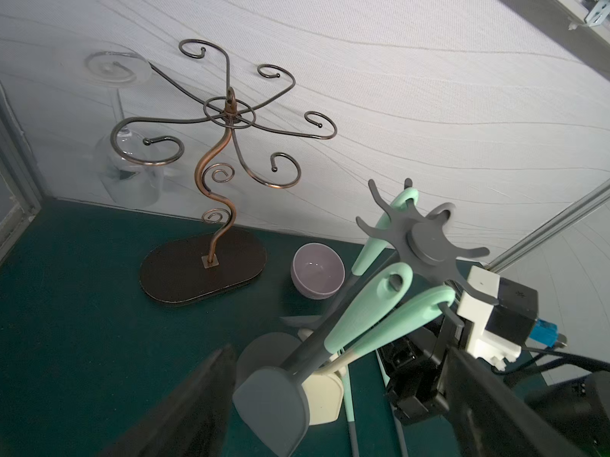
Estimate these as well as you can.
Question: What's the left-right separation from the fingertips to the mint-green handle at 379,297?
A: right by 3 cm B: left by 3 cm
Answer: A: right by 3 cm

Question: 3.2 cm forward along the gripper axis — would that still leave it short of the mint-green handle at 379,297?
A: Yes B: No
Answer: A: Yes

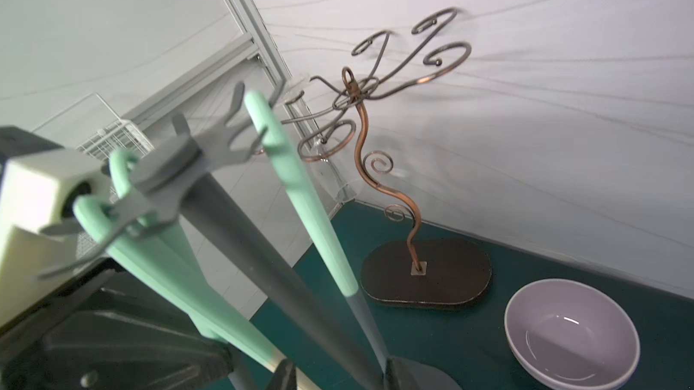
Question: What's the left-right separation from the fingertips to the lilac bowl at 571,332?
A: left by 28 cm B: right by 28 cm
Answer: B: right by 28 cm

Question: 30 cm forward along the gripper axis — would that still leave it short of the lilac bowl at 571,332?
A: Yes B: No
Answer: B: No

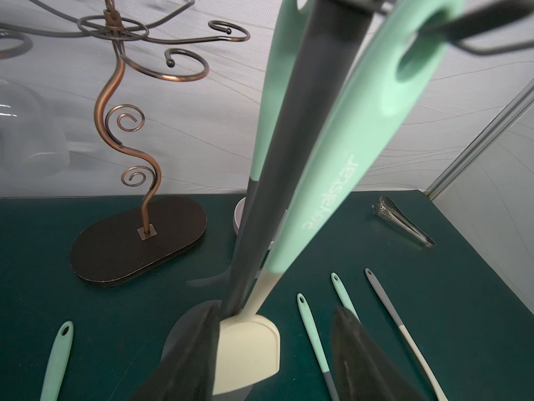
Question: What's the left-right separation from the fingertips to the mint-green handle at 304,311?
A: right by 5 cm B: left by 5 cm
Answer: A: right by 5 cm

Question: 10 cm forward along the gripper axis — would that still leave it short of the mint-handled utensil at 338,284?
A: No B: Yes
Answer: B: Yes

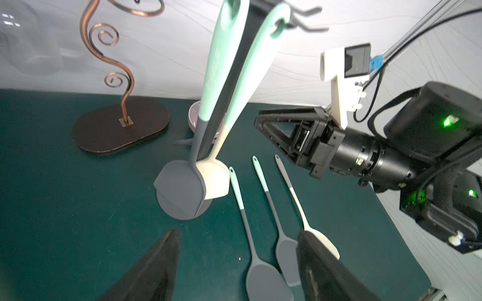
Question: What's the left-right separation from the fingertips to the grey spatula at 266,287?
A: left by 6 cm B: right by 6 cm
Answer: B: right by 6 cm

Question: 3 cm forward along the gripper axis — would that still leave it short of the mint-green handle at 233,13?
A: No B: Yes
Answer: B: Yes

